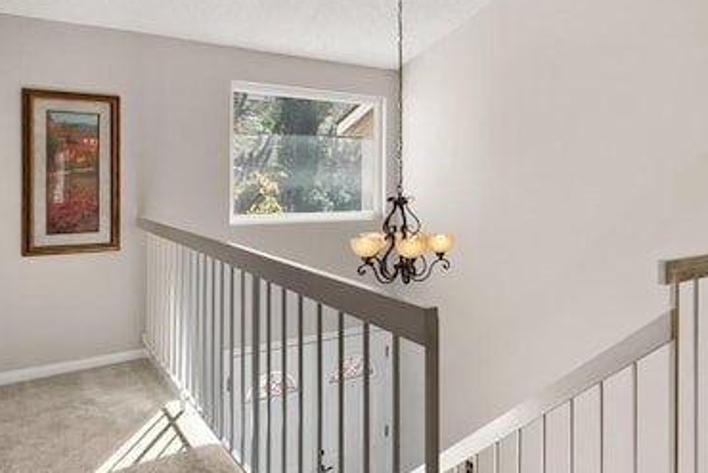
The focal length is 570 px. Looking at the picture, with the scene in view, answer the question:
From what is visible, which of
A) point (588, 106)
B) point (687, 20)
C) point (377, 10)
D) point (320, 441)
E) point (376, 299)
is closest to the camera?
point (376, 299)

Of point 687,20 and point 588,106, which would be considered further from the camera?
point 588,106

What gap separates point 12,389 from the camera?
12.9 feet

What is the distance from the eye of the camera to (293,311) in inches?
188

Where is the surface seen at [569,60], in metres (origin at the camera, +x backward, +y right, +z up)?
(-3.48, 1.41, 1.15)

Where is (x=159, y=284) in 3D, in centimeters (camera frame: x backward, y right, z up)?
(-391, -119, -28)

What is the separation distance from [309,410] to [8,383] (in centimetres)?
219

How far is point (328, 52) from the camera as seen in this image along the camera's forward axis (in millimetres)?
4749

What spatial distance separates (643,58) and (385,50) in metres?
2.33

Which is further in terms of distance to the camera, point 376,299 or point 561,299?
point 561,299

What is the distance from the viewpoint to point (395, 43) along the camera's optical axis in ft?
15.3

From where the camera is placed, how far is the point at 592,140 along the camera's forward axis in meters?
3.37

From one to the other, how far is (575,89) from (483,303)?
1806 millimetres

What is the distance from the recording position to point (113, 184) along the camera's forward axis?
13.8 ft

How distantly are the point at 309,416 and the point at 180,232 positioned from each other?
284 cm

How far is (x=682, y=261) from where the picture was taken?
1753mm

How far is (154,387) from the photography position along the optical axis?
3.79 meters

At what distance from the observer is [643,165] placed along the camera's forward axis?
120 inches

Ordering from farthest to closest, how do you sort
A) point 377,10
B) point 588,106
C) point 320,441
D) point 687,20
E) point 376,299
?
point 377,10 → point 588,106 → point 687,20 → point 320,441 → point 376,299

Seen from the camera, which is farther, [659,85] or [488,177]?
[488,177]

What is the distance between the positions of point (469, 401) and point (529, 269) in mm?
1277

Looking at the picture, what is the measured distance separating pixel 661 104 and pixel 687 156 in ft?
1.11

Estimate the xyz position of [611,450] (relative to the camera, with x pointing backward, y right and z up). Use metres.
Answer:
(-3.30, 1.53, -1.27)
